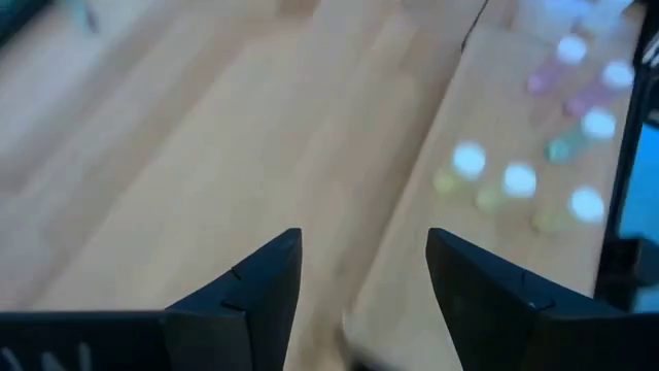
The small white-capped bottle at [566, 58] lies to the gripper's right.
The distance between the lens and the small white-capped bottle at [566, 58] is 321 millimeters.
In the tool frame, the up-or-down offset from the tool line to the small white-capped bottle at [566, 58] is 65 millimeters up.
